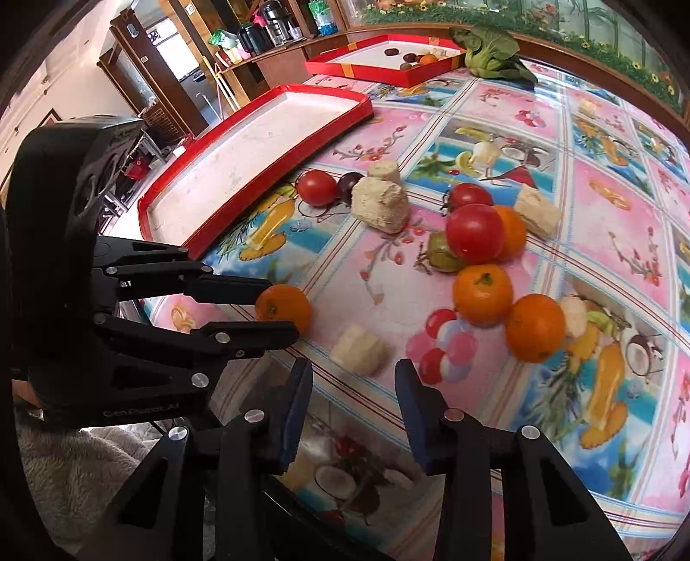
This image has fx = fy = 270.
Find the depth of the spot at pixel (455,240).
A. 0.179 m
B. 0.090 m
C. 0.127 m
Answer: C. 0.127 m
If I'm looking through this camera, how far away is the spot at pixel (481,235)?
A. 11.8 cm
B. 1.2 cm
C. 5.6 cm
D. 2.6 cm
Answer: A. 11.8 cm
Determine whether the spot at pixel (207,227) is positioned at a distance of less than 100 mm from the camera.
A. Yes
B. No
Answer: B. No
